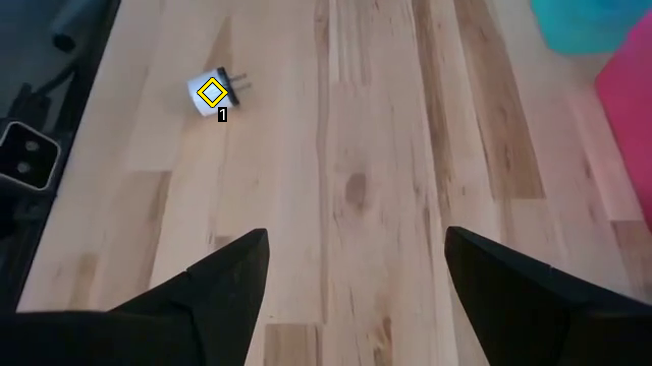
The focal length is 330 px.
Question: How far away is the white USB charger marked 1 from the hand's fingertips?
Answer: About 22.2 cm

